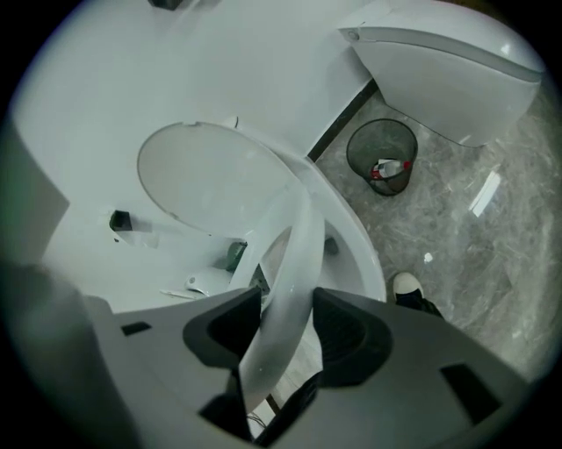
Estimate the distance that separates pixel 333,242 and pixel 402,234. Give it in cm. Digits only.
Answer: 32.7
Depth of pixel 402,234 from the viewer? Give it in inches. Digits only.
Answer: 18.8
